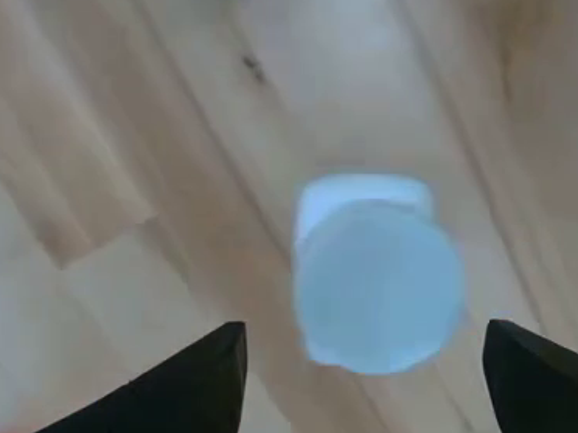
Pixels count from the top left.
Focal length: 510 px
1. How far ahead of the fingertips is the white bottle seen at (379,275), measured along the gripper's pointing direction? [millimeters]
8 millimeters
